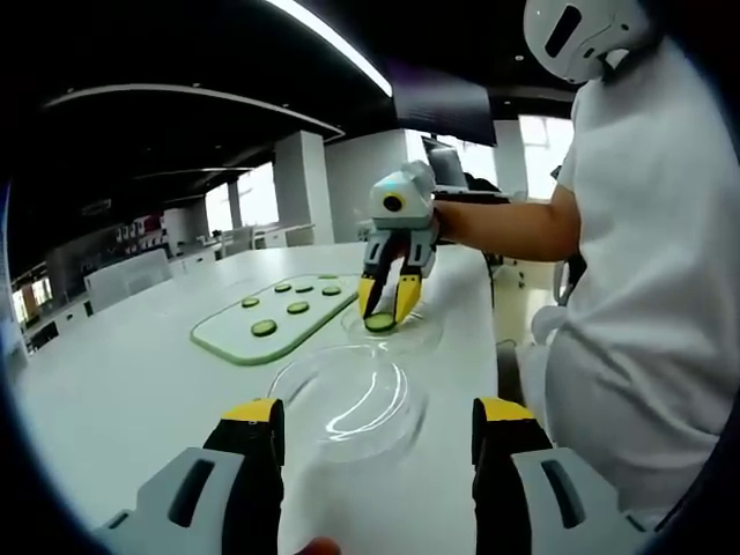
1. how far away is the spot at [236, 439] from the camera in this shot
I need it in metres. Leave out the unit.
0.06
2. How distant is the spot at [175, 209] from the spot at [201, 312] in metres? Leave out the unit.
7.21
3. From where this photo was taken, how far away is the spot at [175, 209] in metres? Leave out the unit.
4.83
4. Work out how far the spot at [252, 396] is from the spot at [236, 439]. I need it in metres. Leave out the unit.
0.12
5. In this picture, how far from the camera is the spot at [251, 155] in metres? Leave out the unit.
4.45
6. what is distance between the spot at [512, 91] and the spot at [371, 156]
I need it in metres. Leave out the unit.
3.06
